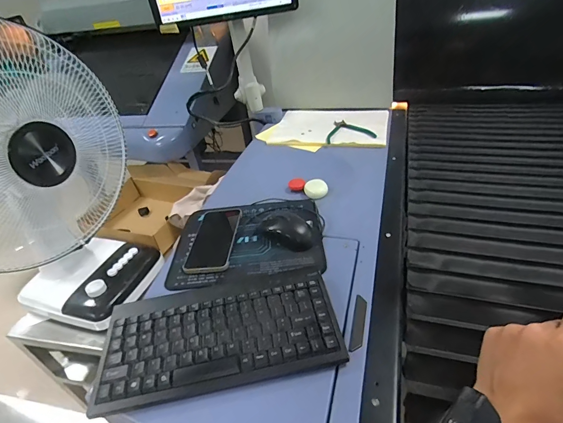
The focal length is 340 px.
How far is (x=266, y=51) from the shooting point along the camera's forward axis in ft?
3.369

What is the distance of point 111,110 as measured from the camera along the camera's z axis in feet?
2.743

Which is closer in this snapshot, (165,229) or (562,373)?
(562,373)

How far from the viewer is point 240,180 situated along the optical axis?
2.613ft

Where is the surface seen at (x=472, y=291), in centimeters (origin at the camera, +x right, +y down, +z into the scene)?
(26.7, 11.2, 47.0)

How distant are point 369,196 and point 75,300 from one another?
766 millimetres

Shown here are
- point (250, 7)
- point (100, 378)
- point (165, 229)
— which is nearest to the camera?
point (100, 378)

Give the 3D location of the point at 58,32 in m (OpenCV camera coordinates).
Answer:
(-1.220, -0.978, 1.834)

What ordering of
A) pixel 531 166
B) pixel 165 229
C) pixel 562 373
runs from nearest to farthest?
pixel 562 373
pixel 531 166
pixel 165 229

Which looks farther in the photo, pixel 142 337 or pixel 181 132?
pixel 181 132

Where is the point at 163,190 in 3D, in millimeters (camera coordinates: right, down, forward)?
(-455, -81, 1297)

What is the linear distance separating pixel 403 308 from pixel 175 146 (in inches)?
51.62

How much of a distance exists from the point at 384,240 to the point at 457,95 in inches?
30.44

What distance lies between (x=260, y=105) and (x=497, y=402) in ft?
2.984

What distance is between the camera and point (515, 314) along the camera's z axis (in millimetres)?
431

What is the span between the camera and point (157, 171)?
1.380 m

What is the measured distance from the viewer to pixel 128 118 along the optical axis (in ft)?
4.927

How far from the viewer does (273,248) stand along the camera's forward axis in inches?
22.55

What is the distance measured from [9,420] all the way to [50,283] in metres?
0.329

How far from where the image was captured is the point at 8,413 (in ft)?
2.231

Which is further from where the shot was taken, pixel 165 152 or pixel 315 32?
pixel 165 152

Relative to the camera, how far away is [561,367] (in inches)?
11.19

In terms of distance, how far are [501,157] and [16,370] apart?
184.6 cm
